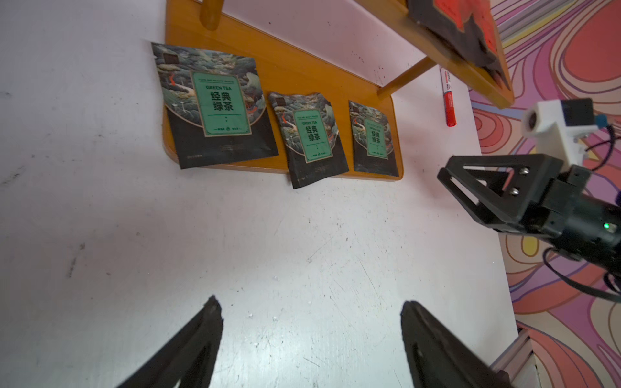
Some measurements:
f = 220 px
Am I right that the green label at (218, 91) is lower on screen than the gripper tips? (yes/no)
No.
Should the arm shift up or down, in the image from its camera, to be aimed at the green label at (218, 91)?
Up.
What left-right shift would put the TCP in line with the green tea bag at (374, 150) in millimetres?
Right: 80 mm.
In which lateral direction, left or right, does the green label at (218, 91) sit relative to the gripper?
Left.
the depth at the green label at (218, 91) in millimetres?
Approximately 175 mm.
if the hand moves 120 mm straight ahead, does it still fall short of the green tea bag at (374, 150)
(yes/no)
Yes.
